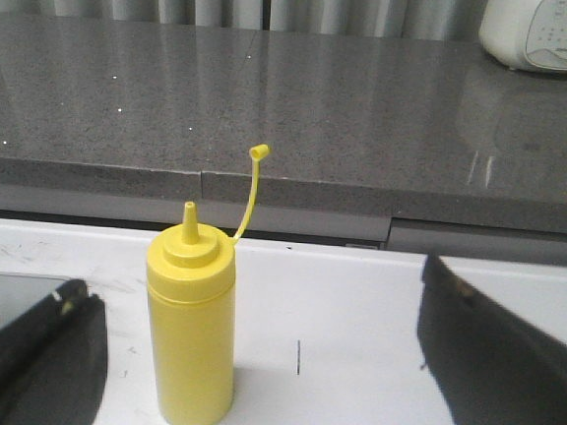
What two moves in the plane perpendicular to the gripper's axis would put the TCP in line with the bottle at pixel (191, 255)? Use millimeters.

Left 41 millimeters, then down 85 millimeters

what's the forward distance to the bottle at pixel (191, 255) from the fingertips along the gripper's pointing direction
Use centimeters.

Roughly 17.5 centimeters

